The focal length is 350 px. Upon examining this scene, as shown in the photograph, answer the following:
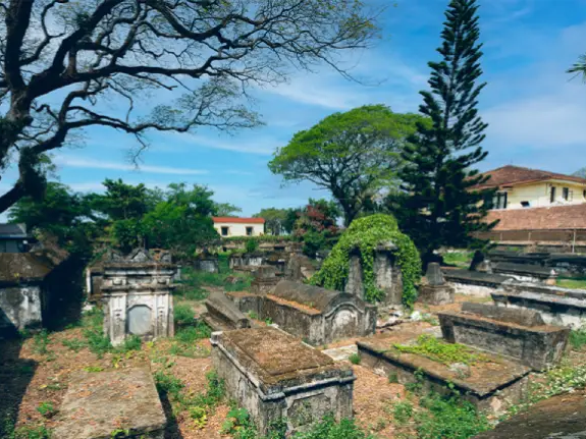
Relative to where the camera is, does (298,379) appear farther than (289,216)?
No

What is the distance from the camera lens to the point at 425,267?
1795 cm

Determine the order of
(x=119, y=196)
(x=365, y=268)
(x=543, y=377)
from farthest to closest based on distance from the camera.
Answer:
(x=119, y=196)
(x=365, y=268)
(x=543, y=377)

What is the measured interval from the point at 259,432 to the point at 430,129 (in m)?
17.2

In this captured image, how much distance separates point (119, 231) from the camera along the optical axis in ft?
56.4

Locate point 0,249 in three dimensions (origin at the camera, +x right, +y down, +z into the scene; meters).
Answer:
(-20.91, 2.11, 23.81)

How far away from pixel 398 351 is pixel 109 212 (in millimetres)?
26980

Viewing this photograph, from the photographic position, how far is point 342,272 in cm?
1159

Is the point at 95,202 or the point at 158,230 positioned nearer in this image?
the point at 158,230

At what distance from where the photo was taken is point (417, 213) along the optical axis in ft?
62.0

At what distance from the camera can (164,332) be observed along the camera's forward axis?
25.7 ft

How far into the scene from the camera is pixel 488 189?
18517mm

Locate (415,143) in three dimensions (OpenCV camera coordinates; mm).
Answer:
(6143, -3880, 18536)

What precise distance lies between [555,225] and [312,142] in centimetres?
1775

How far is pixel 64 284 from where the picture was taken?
472 inches

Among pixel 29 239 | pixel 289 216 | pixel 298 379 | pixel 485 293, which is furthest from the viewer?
pixel 289 216

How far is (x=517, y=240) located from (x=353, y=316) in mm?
24317

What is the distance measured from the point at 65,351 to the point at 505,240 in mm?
29665

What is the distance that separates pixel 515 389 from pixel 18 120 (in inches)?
496

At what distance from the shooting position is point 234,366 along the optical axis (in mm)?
4959

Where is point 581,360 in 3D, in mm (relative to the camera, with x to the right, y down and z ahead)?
(5252, 2575, 6932)

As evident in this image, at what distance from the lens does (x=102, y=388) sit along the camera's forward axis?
392 centimetres

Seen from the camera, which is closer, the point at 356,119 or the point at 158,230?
the point at 158,230
